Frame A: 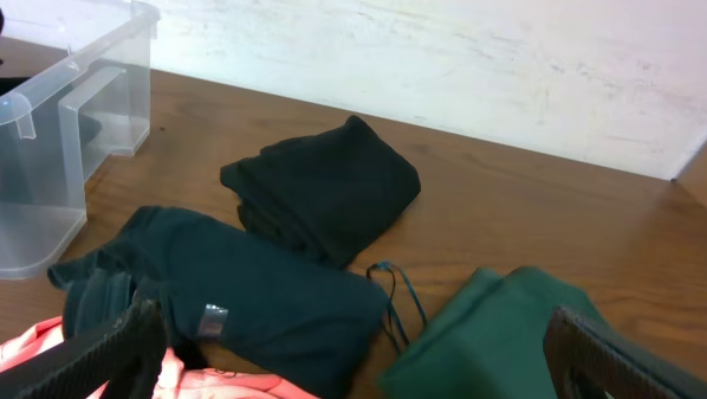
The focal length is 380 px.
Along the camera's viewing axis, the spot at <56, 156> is 25.8 cm out.
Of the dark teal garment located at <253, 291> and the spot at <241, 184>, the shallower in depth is the dark teal garment located at <253, 291>.
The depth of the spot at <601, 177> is 60.8 cm.
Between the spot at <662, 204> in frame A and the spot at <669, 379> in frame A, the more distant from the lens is the spot at <662, 204> in frame A.
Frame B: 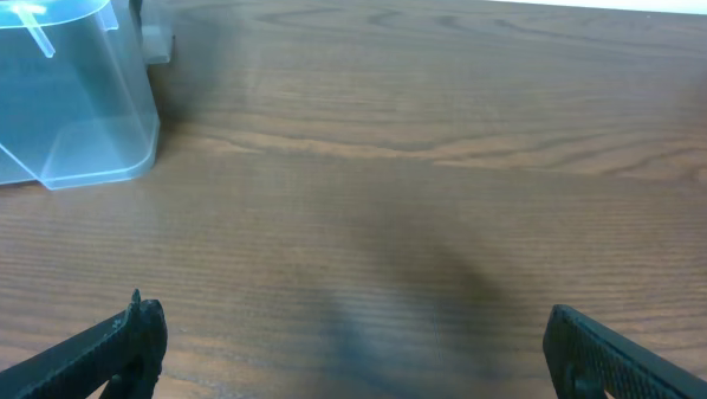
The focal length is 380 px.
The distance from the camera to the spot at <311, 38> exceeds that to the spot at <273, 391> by 25.1 cm.
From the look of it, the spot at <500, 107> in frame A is 60.4 cm from the camera.
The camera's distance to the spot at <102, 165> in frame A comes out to 38.9 cm.
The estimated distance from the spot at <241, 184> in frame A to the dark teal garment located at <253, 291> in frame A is 12.4 cm.
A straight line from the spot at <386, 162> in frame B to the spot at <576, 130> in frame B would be 19.1 cm long.
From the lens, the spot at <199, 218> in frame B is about 27.4 cm away.
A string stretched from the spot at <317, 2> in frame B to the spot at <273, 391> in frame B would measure 48.7 cm.
